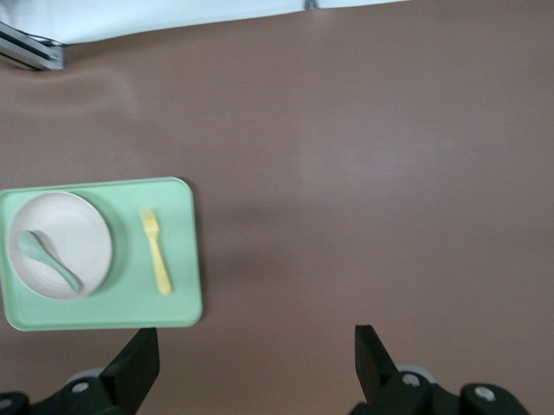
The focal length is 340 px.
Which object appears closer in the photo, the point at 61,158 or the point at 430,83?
the point at 430,83

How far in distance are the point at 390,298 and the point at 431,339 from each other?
0.324ft

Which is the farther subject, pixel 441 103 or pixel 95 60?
pixel 95 60

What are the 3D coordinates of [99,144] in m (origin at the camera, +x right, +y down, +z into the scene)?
(-0.321, -0.115, 0.596)

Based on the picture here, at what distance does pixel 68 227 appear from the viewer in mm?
605

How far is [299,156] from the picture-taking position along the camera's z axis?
0.566 meters

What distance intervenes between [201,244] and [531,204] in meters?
0.554

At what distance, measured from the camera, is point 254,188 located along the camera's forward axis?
0.577 m

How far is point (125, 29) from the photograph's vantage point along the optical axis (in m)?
0.572

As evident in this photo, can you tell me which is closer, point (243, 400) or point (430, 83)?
point (430, 83)

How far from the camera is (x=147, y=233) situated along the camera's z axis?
0.595 metres

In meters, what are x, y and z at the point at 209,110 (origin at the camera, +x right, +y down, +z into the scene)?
(-0.119, -0.170, 0.574)

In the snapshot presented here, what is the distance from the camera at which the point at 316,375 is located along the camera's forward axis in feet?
1.941

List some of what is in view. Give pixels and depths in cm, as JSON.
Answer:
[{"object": "round off-white plate", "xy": [82, 233], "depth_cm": 60.4}, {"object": "pale yellow fork", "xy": [156, 251], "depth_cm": 59.5}, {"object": "grey-green spoon", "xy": [48, 259], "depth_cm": 60.1}]

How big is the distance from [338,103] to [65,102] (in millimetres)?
484

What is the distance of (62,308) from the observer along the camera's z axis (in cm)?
62.3

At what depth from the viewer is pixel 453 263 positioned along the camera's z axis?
1.821 ft

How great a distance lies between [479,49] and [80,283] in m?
0.789
